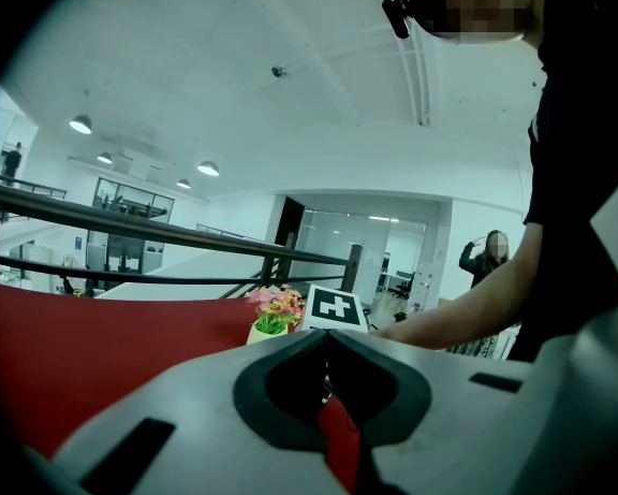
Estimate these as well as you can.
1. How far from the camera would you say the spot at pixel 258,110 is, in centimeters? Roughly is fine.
Roughly 277 cm.
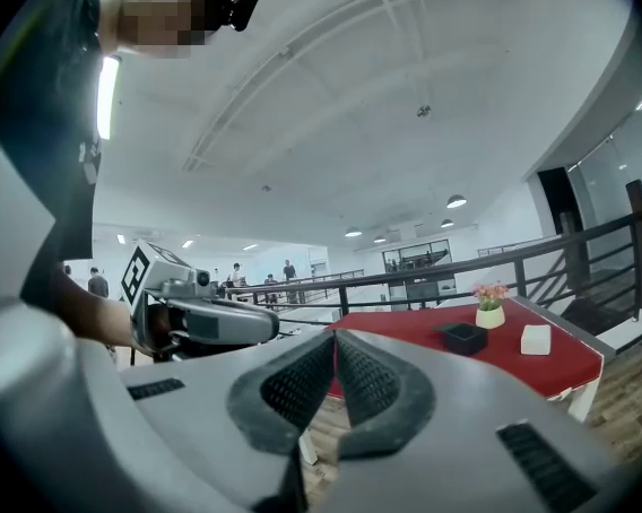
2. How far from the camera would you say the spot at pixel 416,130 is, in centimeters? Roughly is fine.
Roughly 265 cm.
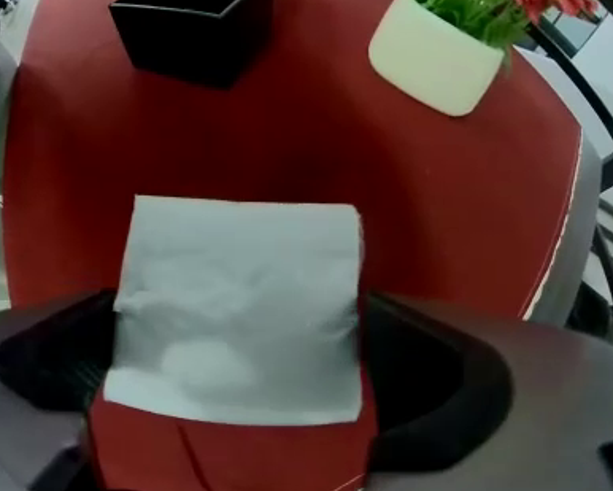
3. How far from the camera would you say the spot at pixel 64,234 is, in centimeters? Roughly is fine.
Roughly 13 cm.
